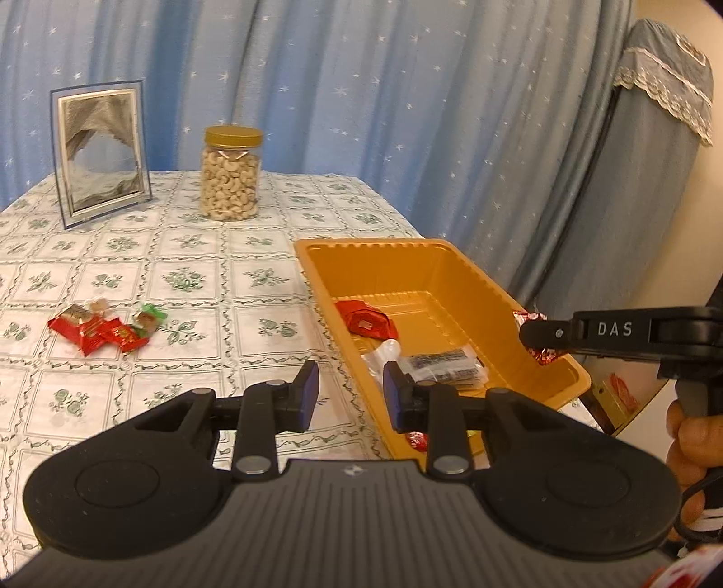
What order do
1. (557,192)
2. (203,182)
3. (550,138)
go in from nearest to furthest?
(203,182)
(550,138)
(557,192)

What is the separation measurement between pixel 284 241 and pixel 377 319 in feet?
0.673

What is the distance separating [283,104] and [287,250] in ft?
1.644

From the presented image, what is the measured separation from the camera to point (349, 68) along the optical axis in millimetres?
685

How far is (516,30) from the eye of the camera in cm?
71.5

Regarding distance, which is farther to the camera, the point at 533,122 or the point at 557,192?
the point at 557,192

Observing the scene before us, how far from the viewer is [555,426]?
0.230 ft

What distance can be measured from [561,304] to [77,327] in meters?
1.365

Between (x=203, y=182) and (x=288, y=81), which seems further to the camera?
(x=288, y=81)

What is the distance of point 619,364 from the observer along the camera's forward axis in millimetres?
1167

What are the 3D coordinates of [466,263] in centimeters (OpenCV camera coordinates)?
(14.0, -2.7, 39.8)

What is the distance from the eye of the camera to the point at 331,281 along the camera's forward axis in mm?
383

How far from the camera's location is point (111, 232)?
40.3 cm

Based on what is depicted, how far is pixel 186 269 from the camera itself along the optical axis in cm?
37.3

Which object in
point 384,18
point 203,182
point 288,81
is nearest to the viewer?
point 203,182

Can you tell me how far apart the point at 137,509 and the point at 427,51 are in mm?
1018

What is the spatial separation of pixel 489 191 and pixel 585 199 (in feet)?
1.265

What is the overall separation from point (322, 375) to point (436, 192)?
2.691 ft

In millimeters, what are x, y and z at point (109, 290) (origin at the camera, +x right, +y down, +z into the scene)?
(-277, 5, 312)

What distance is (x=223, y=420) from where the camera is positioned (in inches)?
3.56

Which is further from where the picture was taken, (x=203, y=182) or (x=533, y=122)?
(x=533, y=122)

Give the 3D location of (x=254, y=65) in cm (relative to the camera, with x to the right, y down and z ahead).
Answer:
(-21.5, -48.6, 60.7)

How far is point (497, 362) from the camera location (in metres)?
0.338
